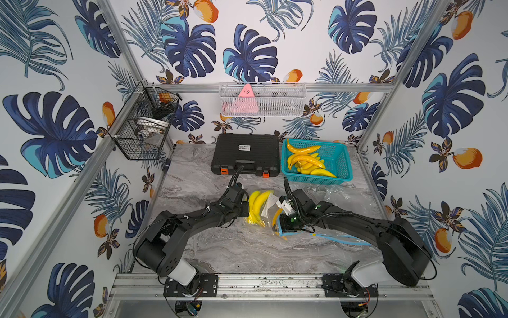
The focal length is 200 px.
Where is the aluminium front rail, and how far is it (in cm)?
(286, 288), 76.1 cm
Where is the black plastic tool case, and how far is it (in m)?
(244, 154), 1.103 m
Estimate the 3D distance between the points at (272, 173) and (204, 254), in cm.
50.6
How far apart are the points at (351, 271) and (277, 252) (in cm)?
29.1
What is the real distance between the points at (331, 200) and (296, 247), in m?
0.27
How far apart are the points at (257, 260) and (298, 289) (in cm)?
18.9
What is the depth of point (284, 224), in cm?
74.9
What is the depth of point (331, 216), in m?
0.59
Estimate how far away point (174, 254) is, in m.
0.45
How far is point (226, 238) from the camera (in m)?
0.88
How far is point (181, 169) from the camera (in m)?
1.14
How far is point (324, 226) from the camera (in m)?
0.62
